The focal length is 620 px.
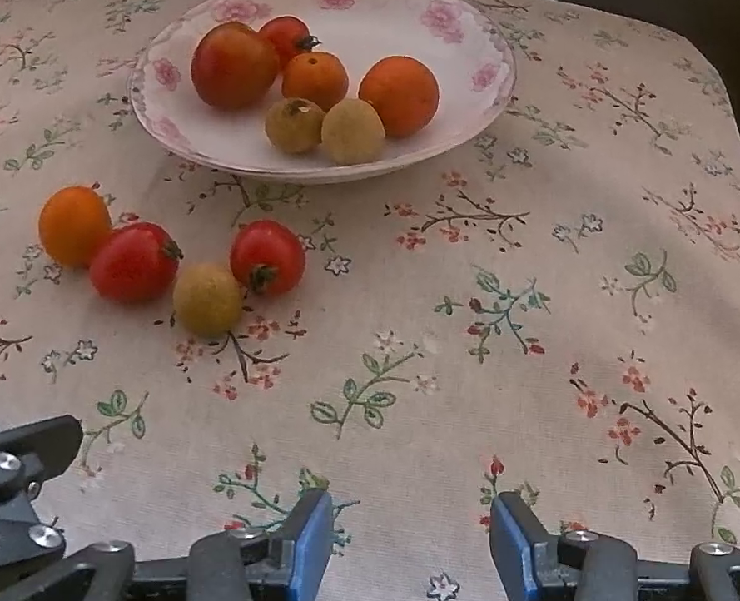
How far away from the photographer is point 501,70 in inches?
10.91

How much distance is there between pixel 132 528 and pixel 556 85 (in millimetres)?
300

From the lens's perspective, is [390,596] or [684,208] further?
[684,208]

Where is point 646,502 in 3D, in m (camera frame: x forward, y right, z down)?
(0.187, 0.093, 0.067)

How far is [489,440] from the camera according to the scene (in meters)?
0.202

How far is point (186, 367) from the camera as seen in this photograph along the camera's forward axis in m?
0.218

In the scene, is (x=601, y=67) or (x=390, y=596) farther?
(x=601, y=67)

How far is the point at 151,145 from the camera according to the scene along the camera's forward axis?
289 mm

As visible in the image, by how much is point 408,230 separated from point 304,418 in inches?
3.61

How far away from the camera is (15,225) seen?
259mm

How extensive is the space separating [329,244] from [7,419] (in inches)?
5.75

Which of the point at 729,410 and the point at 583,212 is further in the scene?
the point at 583,212

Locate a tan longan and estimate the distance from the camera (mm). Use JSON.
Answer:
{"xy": [209, 297], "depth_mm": 214}

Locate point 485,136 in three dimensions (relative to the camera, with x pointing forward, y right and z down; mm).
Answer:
(291, 55, -81)

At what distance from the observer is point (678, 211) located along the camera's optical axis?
0.262 meters

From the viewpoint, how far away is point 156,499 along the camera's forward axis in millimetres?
189

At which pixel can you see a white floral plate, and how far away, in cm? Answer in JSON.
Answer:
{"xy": [479, 112], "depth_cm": 25.9}

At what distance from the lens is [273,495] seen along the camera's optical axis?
191 millimetres

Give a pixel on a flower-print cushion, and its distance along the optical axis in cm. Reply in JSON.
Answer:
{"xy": [613, 300], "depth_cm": 23.6}

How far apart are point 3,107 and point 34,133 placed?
48 mm
